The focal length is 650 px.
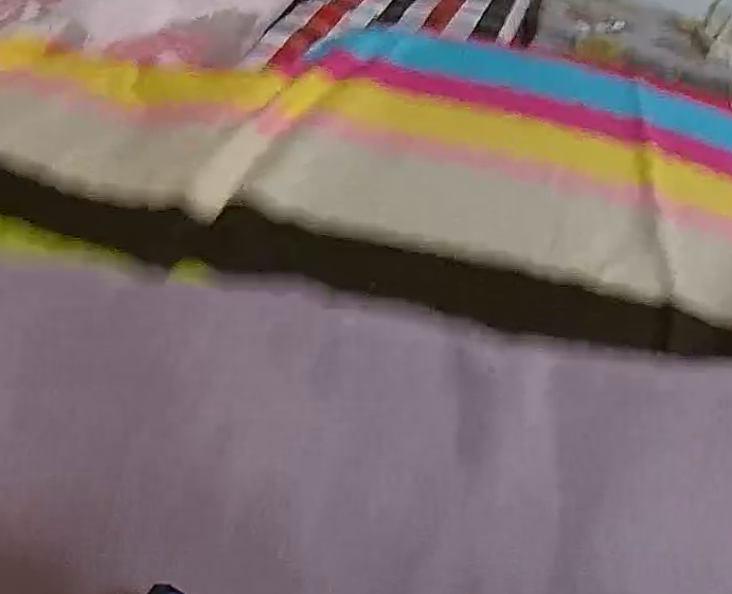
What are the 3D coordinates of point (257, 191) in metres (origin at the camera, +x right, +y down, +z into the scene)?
(-0.043, -0.042, 0.255)

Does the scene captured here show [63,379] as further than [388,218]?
No

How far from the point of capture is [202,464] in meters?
0.143

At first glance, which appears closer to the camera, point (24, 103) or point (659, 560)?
point (659, 560)

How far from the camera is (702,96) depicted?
0.383m

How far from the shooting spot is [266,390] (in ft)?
0.512

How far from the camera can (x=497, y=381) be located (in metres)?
0.161

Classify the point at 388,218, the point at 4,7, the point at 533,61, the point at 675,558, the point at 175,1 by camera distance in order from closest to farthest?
1. the point at 675,558
2. the point at 388,218
3. the point at 533,61
4. the point at 175,1
5. the point at 4,7

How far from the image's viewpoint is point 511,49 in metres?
0.401

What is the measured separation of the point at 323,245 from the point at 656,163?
0.178 metres

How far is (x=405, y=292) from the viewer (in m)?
0.214

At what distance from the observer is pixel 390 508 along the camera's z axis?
13.6 centimetres

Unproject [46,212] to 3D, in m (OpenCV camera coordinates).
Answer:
(-0.128, -0.038, 0.238)

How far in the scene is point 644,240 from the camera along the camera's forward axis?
245 millimetres

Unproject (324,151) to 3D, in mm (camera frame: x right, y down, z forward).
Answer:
(-19, -63, 280)

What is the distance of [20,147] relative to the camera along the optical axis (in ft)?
0.906

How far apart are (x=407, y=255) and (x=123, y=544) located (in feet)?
0.450

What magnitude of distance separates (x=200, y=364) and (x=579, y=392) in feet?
0.316

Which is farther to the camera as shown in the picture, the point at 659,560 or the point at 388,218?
the point at 388,218

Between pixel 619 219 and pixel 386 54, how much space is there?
188 millimetres

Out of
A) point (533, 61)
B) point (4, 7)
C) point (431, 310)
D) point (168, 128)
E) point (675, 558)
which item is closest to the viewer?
point (675, 558)

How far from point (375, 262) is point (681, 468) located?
0.123 meters

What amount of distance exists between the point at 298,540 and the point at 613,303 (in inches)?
5.54
